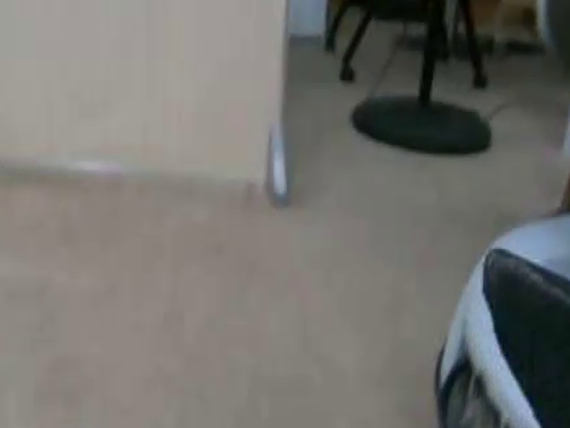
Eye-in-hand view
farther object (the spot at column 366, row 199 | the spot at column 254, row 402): the spot at column 366, row 199
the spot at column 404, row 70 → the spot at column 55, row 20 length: 1.61 metres
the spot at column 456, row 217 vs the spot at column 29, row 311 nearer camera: the spot at column 29, row 311
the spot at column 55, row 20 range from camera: 1.37 metres
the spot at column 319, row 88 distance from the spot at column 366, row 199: 0.85 metres
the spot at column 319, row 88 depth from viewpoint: 2.32 metres
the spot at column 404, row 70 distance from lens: 2.67 metres
